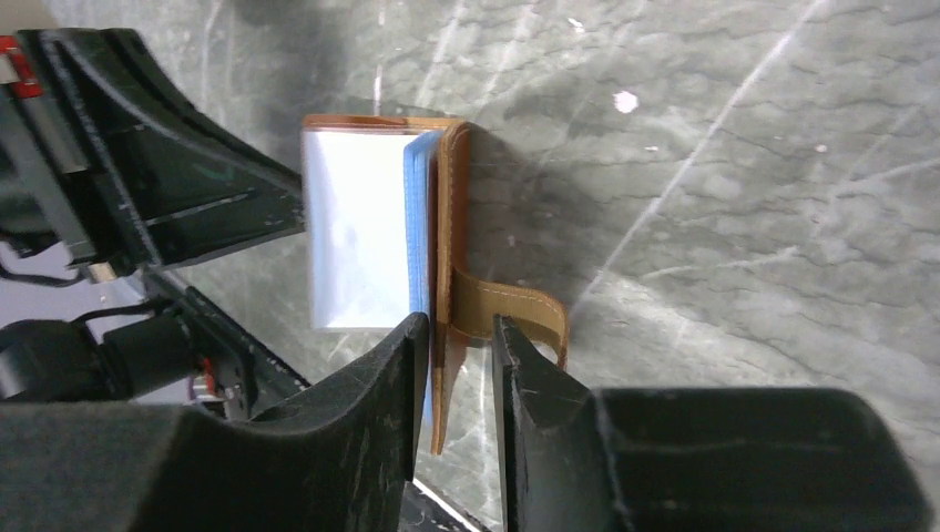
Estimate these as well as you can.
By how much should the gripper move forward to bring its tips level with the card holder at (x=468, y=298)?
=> 0.016 metres
